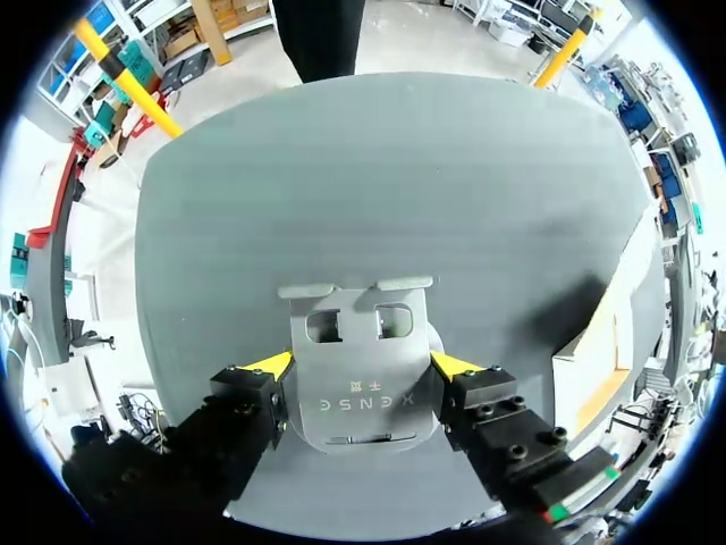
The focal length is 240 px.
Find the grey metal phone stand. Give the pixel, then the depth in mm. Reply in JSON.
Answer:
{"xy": [361, 392], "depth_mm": 94}

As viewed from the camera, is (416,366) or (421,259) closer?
(416,366)

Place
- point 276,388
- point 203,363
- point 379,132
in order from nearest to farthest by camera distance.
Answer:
1. point 276,388
2. point 203,363
3. point 379,132

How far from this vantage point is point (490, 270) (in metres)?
0.231

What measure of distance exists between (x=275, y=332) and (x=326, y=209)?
13.1cm

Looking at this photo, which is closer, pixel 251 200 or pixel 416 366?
pixel 416 366

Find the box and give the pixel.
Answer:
(597, 357)

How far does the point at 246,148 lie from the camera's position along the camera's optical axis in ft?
0.784

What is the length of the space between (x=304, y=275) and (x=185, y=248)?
15.3 cm

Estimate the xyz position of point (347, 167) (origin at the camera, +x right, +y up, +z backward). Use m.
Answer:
(-0.018, 0.105, -0.239)

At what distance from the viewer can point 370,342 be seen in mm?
95

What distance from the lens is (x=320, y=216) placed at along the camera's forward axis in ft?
0.759

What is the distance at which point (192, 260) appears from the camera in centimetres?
21.9

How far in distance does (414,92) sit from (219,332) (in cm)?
38.0

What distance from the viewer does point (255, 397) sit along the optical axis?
66mm

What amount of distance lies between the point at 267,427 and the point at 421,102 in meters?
0.350

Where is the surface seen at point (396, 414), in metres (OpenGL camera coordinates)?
(0.014, -0.067, -0.093)

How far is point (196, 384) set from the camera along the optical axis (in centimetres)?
20.1

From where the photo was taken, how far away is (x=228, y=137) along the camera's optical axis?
9.47 inches
